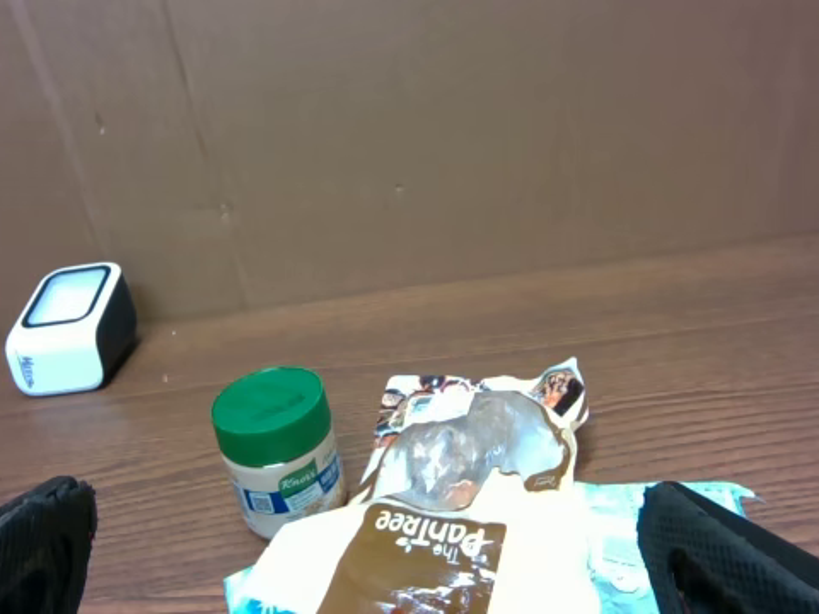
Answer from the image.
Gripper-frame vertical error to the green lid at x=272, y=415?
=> Shift 10.7 centimetres down.
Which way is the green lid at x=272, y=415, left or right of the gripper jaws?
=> The answer is left.
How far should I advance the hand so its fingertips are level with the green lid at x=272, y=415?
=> Around 17.4 centimetres to go.
